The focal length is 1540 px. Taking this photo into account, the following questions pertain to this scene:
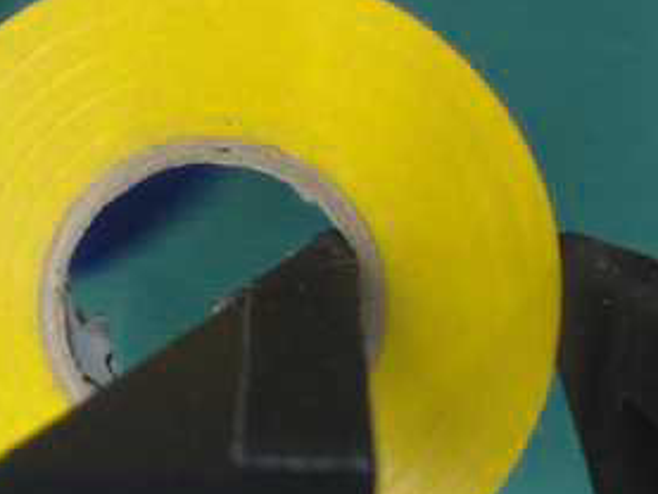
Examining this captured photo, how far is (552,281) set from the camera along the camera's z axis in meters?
0.16

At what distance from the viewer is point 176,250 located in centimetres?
23.1

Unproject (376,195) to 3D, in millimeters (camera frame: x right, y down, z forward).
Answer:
(5, -5, 156)

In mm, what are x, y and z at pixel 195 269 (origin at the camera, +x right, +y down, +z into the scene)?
(-20, 3, 232)

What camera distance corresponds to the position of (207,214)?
0.23 m

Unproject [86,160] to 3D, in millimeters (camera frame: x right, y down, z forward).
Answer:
(-24, -9, 153)

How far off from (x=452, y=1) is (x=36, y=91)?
101 millimetres

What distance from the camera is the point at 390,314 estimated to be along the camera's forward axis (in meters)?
0.16

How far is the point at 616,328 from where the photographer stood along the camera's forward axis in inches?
5.78

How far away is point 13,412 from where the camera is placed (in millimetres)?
155

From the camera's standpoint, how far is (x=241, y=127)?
15.4 centimetres

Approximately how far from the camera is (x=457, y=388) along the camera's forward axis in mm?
160

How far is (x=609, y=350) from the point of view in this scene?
149 millimetres

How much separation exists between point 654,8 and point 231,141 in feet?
0.37
